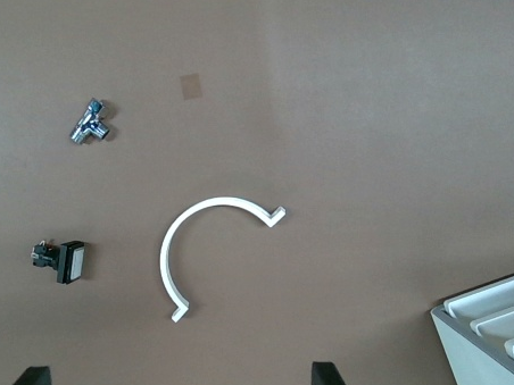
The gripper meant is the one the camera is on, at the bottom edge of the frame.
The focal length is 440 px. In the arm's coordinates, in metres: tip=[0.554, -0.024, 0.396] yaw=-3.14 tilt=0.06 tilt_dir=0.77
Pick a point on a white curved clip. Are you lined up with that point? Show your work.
White curved clip: at (222, 201)
Going straight down, the gripper lands at: (217, 215)
Offset right in the image ≈ 0.007 m
Offset up in the image ≈ 0.019 m
Image right, in the arm's axes = (cos(yaw), sin(yaw)) = (cos(-3.14), sin(-3.14)) = (-1.000, -0.002)
Image up, in the arm's axes = (-sin(yaw), cos(yaw)) = (0.002, -1.000)
Move = offset right × image right + offset up × image up = 0.007 × (-1.000, -0.002) + 0.019 × (0.002, -1.000) = (-0.007, -0.019) m
Target = tip + move = (0.554, -0.024) + (-0.007, -0.019) = (0.547, -0.043) m
Length of the move = √((-0.007)² + (-0.019)²) = 0.02025 m
Lined up (within 0.02 m)? 0.02025 ≥ 0.02, so no
